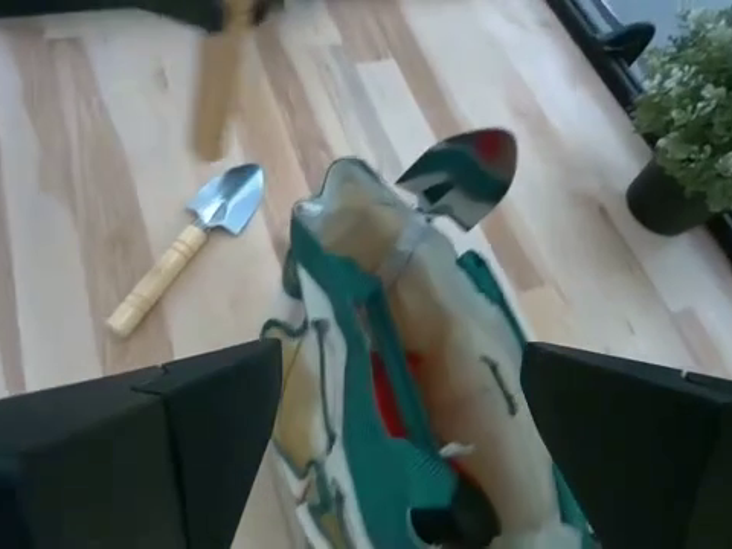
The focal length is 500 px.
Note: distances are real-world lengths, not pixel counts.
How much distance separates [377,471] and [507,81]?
451 millimetres

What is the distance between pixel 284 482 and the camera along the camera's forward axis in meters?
0.31

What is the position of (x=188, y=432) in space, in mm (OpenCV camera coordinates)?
(-25, 22, 68)

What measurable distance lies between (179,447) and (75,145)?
15.86 inches

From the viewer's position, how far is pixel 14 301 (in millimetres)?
327

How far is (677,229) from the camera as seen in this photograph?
45.1cm

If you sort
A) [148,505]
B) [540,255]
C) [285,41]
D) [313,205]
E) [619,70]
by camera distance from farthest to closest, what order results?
[619,70] → [285,41] → [540,255] → [313,205] → [148,505]

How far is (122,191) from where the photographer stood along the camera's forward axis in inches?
14.88

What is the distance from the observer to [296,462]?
22.1 centimetres

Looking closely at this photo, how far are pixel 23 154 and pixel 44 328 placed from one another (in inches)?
5.82

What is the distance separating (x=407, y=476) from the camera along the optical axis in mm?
191

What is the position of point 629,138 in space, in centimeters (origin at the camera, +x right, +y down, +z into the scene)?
(27.2, -14.1, 51.6)

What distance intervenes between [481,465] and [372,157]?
0.28m

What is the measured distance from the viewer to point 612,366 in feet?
0.28

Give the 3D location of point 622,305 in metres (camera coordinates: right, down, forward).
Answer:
(0.217, 0.026, 0.420)

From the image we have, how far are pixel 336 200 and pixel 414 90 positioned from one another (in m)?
0.28

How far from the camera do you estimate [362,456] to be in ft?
0.65

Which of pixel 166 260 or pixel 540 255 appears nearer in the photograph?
pixel 166 260

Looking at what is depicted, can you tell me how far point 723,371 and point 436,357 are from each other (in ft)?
0.92

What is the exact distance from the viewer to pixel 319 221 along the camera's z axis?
0.24 metres

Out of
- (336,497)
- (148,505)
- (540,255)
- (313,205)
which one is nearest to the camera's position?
(148,505)

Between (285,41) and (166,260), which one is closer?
(166,260)

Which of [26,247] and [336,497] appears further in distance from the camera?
[26,247]
